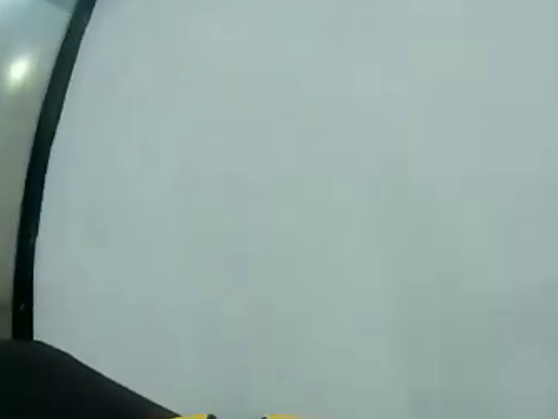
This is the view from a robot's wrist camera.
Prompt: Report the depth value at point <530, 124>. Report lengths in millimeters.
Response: 365 millimeters

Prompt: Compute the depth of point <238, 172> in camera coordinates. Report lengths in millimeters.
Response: 534 millimeters

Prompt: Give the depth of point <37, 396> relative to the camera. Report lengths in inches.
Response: 16.9 inches

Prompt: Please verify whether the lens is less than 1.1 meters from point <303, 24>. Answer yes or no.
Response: Yes

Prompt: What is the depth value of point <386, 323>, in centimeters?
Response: 40.8 centimeters

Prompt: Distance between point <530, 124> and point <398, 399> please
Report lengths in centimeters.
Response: 39.3 centimeters

